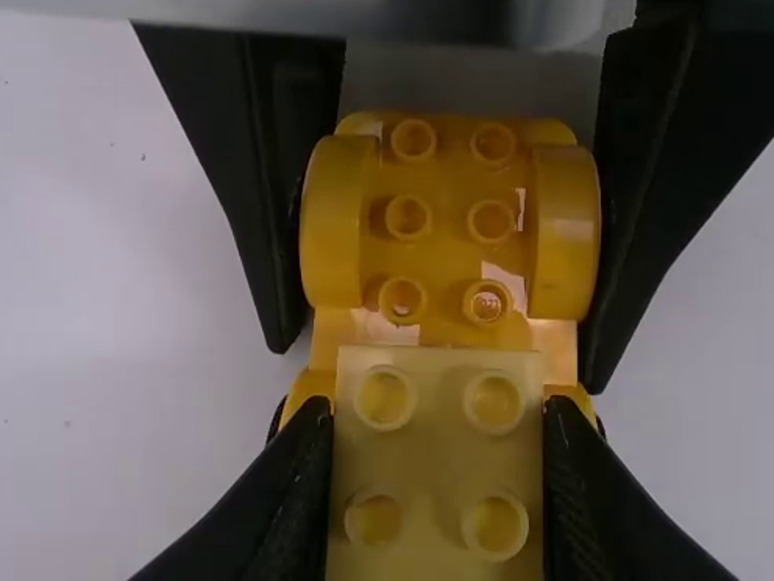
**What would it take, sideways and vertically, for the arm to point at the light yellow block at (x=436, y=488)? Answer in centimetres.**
0.1 centimetres to the right, 0.4 centimetres down

